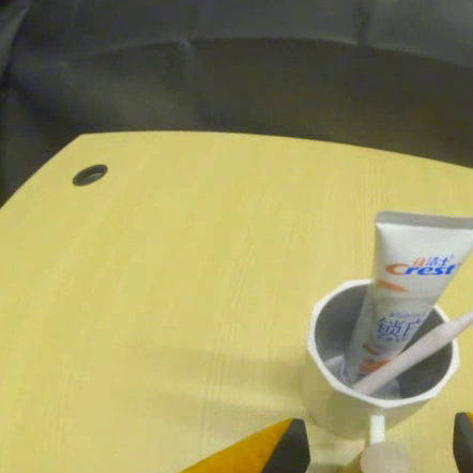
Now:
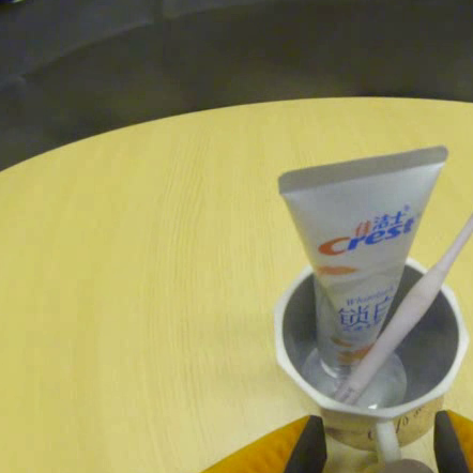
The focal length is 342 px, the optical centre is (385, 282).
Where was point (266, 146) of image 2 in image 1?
[443, 203]
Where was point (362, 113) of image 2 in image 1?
out of view
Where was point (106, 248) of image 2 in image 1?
[302, 256]
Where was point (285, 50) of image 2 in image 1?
[461, 118]
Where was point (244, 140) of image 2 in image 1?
[422, 192]
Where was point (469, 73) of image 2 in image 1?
out of view
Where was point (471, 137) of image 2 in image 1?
out of view
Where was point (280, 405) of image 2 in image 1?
out of view
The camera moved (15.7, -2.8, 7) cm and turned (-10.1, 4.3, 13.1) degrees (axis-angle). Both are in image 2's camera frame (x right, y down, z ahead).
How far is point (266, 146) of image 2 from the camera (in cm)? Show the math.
Same point in image 1: (443, 203)
Lens distortion: too large to triangulate
Estimated depth: about 38.0 cm
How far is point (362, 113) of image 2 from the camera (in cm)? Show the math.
Same point in image 1: out of view, so can't triangulate
Estimated depth: about 46.1 cm
